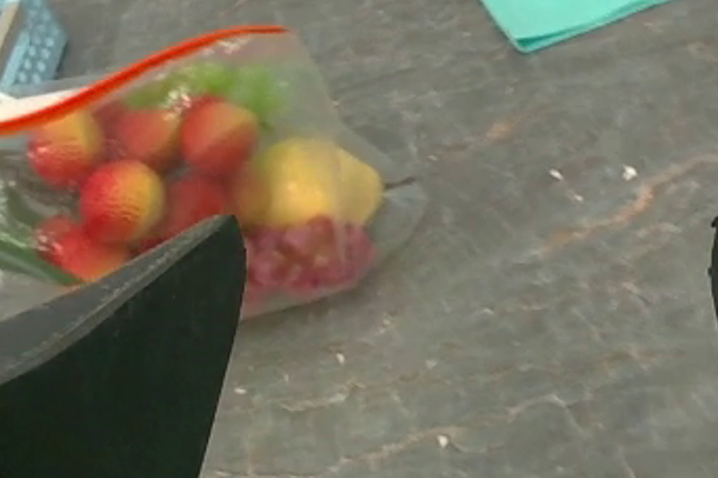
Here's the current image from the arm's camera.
- need to line the fingers up with the yellow fruit @ x=318, y=182, which way, left or right?
= left
- How much do the fingers need to go left or right to get in line with the bag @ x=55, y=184 (millimeters)? No need to be exact. Use signs: + is right.
= -194
- In the direction the gripper is pointing, how far off is the bag (millimeters)? No need to be exact.
= 138
- The yellow fruit @ x=318, y=182: how far in front of the fingers, along the direction the hand points (millimeters)? No need to be exact.
= 187
